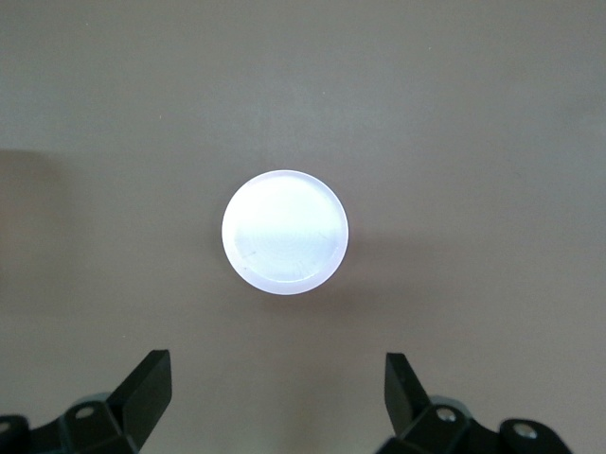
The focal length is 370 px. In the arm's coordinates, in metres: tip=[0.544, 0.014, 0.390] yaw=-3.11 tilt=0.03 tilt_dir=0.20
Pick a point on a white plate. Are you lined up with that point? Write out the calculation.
White plate: pixel (285, 234)
Going straight down, the gripper lands at: (303, 237)
Error right in the image ≈ -0.028 m
Error up in the image ≈ 0.005 m
Image right, in the arm's axes = (cos(yaw), sin(yaw)) = (cos(-3.11), sin(-3.11)) = (-1.000, -0.032)
Image up, in the arm's axes = (-sin(yaw), cos(yaw)) = (0.032, -1.000)
Move = error right × image right + error up × image up = -0.028 × (-1.000, -0.032) + 0.005 × (0.032, -1.000) = (0.028, -0.004) m
New position = tip + move = (0.544, 0.014) + (0.028, -0.004) = (0.572, 0.010) m
Distance to move = √(0.028² + (-0.004)²) = 0.028 m
Lined up (within 0.02 m)? 0.028 ≥ 0.02, so no
